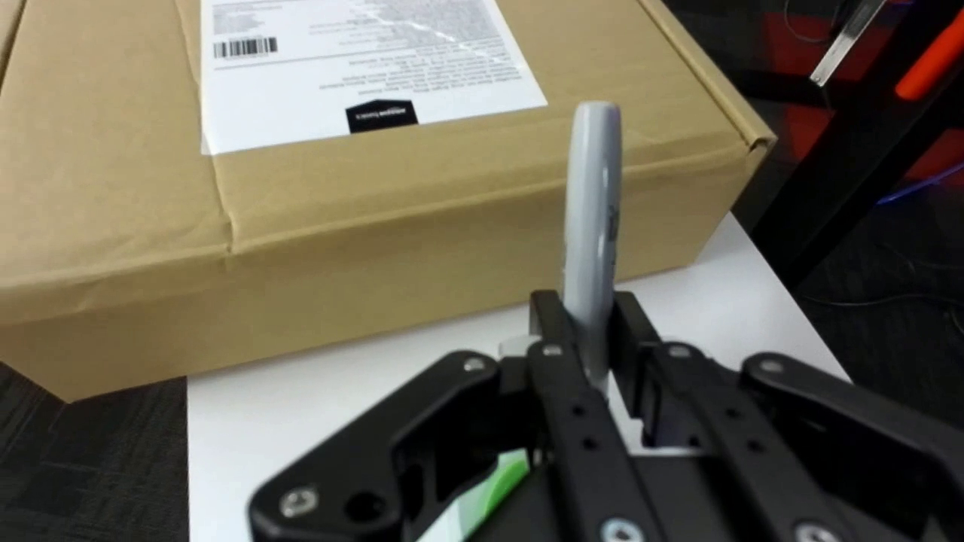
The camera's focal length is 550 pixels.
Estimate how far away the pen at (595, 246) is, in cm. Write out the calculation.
True size ≈ 1.4 cm
Edges: (565, 245), (615, 248)
Apparent size = √((615 − 565)² + (248 − 245)²) = 50 px
Distance from the camera = focal length × true size ÷ apparent size = 550 × 1.4 ÷ 50 = 15.4 cm
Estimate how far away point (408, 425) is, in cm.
9.9
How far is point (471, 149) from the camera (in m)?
0.216
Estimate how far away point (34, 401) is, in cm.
88.0
